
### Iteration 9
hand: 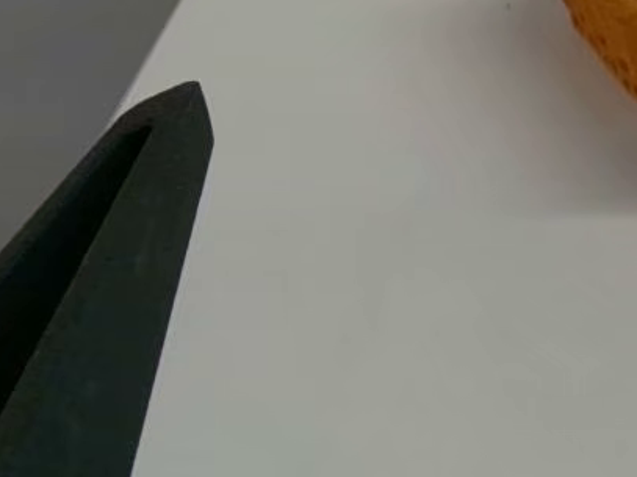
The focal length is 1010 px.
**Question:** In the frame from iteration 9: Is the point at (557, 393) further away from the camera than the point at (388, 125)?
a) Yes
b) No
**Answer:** b)

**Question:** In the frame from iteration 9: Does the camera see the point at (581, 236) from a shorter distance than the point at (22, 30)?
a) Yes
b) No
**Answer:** a)


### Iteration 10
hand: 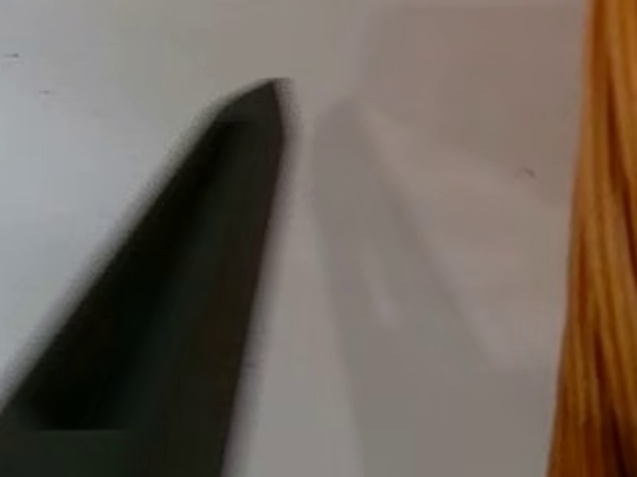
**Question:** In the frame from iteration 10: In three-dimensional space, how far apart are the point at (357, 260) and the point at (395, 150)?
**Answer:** 18 millimeters.

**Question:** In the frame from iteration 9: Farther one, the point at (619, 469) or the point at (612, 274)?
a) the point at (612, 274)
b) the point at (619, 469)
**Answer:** a)

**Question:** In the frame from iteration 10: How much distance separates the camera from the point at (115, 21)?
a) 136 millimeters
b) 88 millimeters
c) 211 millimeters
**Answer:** a)

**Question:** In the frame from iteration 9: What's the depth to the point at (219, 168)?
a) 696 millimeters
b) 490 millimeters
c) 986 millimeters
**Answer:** b)

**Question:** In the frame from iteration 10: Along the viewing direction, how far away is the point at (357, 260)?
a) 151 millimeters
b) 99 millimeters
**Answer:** a)

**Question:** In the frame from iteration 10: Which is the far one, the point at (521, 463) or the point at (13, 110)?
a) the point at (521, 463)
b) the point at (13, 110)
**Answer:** a)

